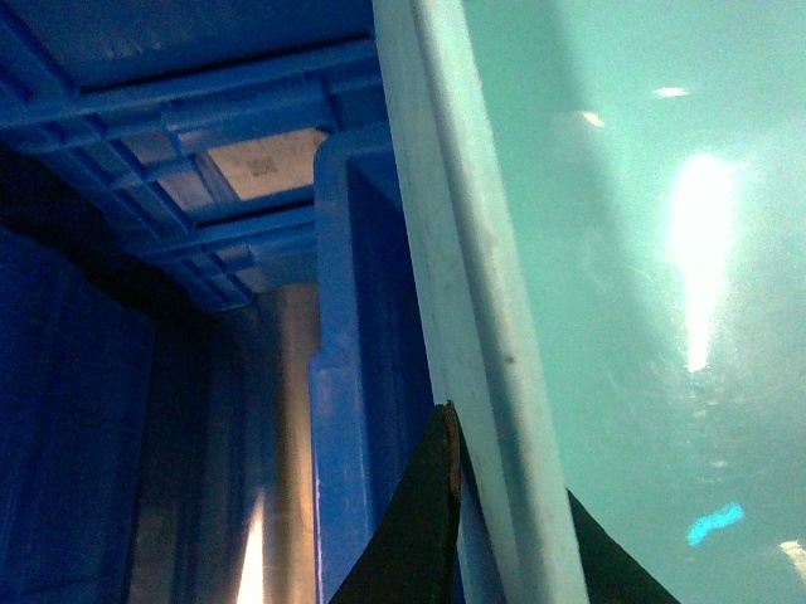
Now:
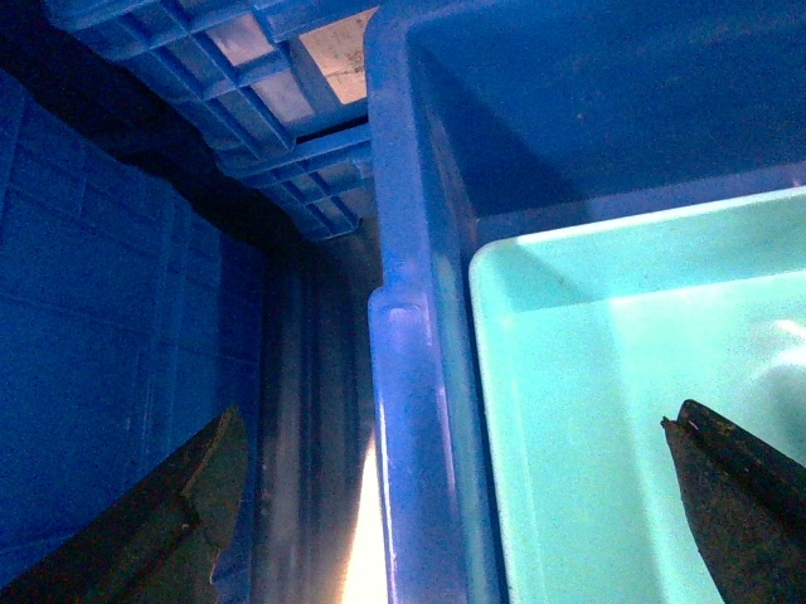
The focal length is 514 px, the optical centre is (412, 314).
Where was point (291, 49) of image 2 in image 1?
[197, 157]
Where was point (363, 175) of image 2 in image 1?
[258, 258]
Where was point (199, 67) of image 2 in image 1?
[108, 163]
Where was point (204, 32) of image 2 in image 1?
[118, 139]
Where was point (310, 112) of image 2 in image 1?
[211, 204]
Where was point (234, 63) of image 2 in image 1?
[143, 162]
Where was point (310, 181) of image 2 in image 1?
[207, 261]
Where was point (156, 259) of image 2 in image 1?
[42, 328]
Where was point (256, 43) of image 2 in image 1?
[165, 149]
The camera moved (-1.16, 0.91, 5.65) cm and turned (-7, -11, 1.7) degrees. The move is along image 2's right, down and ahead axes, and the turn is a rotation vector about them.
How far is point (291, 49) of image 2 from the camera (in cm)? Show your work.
Match in image 1: (197, 157)
Lens distortion: small
With the camera's turn undone = (197, 157) rotated by (7, 11, -1.7) degrees = (294, 102)
Disparity in y = 102 − 49 = 53 px
Pixels from centre = 102 − 314 = -212 px
Depth = (focal length × move down − pixels from centre × move ahead) ÷ disparity = (514 × 0.91 − (-212) × 5.65) ÷ 53 = (467.74 − (-1197.8)) ÷ 53 = 1665.54 ÷ 53 = 31.4 cm
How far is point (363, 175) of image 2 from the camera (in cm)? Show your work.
Match in image 1: (258, 258)
Lens distortion: small
With the camera's turn undone = (258, 258) rotated by (7, 11, -1.7) degrees = (357, 200)
Disparity in y = 200 − 175 = 25 px
Pixels from centre = 200 − 314 = -114 px
Depth = (focal length × move down − pixels from centre × move ahead) ÷ disparity = (514 × 0.91 − (-114) × 5.65) ÷ 25 = (467.74 − (-644.1)) ÷ 25 = 1111.84 ÷ 25 = 44.5 cm
